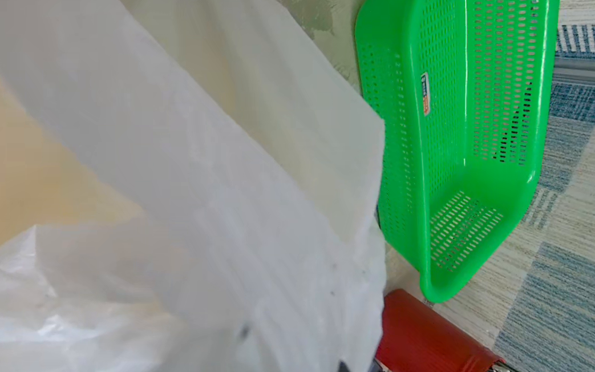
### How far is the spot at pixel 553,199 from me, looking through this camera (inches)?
It's 27.1 inches away.

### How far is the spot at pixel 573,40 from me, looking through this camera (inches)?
It's 26.7 inches away.

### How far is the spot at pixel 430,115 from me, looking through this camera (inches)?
It's 20.6 inches away.

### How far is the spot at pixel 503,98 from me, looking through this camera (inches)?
It's 20.9 inches away.

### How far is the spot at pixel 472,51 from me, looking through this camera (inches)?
It's 20.6 inches away.

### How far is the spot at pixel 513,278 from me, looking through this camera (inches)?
It's 27.1 inches away.

